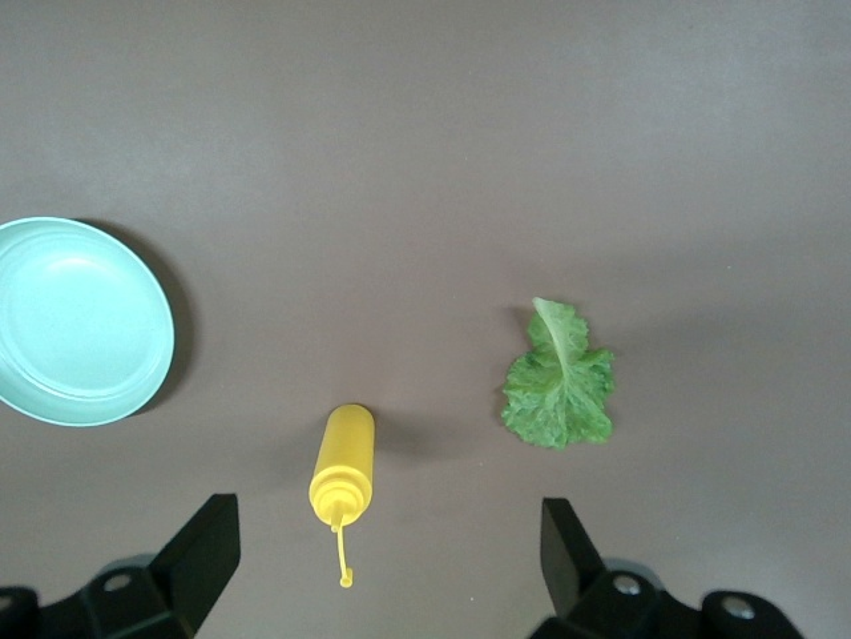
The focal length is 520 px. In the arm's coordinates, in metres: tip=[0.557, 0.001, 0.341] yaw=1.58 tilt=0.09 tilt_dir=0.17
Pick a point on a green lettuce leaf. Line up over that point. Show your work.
Green lettuce leaf: pixel (559, 393)
Going straight down, the gripper lands at: (408, 310)
Offset right in the image ≈ 0.145 m
Offset up in the image ≈ -0.081 m
Image right, in the arm's axes = (cos(yaw), sin(yaw)) = (cos(1.58), sin(1.58)) = (-0.009, 1.000)
Image up, in the arm's axes = (-sin(yaw), cos(yaw)) = (-1.000, -0.009)
Move = offset right × image right + offset up × image up = 0.145 × (-0.009, 1.000) + (-0.081) × (-1.000, -0.009) = (0.080, 0.146) m
Target = tip + move = (0.557, 0.001) + (0.080, 0.146) = (0.637, 0.147) m
Distance to move = √(0.080² + 0.146²) = 0.166 m
Lined up already (within 0.02 m)? 0.166 ≥ 0.02, so no
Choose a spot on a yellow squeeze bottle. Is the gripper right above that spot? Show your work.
Yellow squeeze bottle: pixel (343, 459)
Going straight down, the gripper lands at: (408, 310)
Offset right in the image ≈ -0.051 m
Offset up in the image ≈ -0.097 m
Image right, in the arm's axes = (cos(yaw), sin(yaw)) = (cos(1.58), sin(1.58)) = (-0.009, 1.000)
Image up, in the arm's axes = (-sin(yaw), cos(yaw)) = (-1.000, -0.009)
Move = offset right × image right + offset up × image up = -0.051 × (-0.009, 1.000) + (-0.097) × (-1.000, -0.009) = (0.097, -0.050) m
Target = tip + move = (0.557, 0.001) + (0.097, -0.050) = (0.654, -0.049) m
Distance to move = √(0.097² + (-0.050)²) = 0.109 m
Lined up (within 0.02 m)? 0.109 ≥ 0.02, so no
